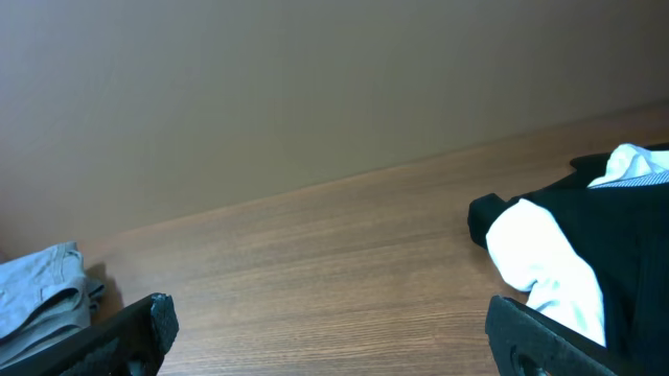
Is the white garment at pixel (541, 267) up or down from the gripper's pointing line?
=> It's down in the gripper's frame.
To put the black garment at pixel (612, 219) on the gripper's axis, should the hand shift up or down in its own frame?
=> Move the gripper down.
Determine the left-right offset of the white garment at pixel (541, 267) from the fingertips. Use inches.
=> About 6.9 inches to the right.
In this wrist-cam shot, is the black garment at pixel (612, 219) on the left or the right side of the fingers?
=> Right for the black garment at pixel (612, 219).
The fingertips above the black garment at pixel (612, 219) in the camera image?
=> No.
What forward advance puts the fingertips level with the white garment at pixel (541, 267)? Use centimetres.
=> Approximately 15.9 centimetres.
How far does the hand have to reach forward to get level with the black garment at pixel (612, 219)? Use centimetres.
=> 20.8 centimetres along the approach axis.
